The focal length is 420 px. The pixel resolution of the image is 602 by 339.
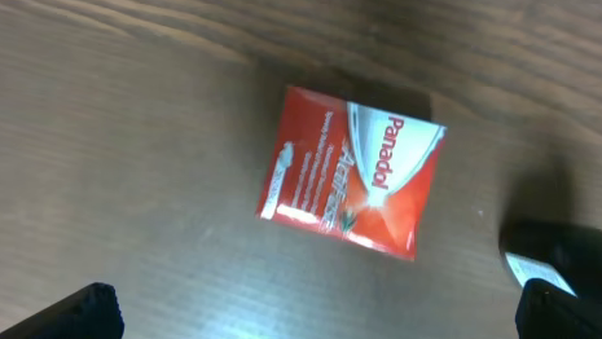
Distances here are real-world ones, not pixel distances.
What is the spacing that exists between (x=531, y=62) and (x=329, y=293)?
0.182 metres

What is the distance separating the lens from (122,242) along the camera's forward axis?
9.72 inches

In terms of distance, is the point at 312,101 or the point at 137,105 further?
the point at 137,105

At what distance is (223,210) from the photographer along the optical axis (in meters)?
0.247

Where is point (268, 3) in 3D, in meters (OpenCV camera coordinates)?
(-0.020, -0.101, 0.252)

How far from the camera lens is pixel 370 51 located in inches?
9.82

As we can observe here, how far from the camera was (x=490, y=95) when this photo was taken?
0.810 feet

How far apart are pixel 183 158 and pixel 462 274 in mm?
176

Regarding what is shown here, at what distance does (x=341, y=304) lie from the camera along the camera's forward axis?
0.797ft

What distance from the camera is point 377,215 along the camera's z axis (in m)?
0.214

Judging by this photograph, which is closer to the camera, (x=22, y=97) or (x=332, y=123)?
(x=332, y=123)

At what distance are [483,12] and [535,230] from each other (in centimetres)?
13.2

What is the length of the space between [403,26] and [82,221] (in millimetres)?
223

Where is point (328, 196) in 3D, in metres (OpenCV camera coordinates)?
(0.014, 0.013, 0.214)

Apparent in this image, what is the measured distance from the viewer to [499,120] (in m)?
0.246

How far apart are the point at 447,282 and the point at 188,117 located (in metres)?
0.179

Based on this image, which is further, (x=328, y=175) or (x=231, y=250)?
(x=231, y=250)

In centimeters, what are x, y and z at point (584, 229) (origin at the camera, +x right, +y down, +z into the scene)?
(12.9, 2.7, 18.8)

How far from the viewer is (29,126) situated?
0.251 metres

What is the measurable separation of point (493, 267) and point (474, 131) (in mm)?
80

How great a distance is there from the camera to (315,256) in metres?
0.245
